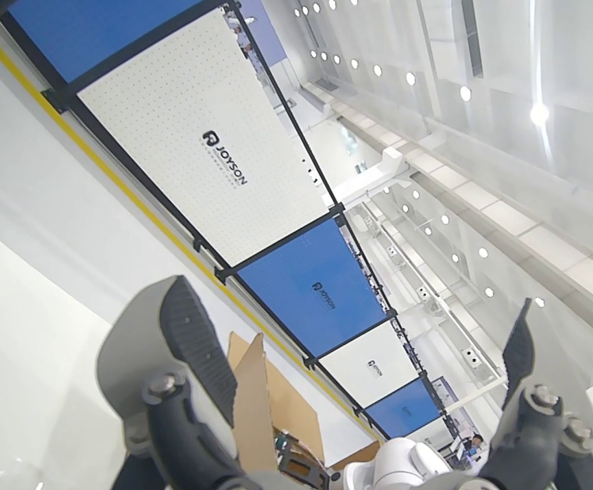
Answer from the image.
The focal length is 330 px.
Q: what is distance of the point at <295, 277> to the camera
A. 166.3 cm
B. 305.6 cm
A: B. 305.6 cm
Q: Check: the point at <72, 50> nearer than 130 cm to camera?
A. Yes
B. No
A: B. No
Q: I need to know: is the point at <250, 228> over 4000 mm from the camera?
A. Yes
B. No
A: B. No
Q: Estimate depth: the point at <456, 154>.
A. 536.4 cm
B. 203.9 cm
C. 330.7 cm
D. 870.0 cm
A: D. 870.0 cm
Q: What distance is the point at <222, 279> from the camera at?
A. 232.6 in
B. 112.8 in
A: B. 112.8 in
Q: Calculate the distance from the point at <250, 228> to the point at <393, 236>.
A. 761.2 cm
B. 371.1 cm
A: A. 761.2 cm
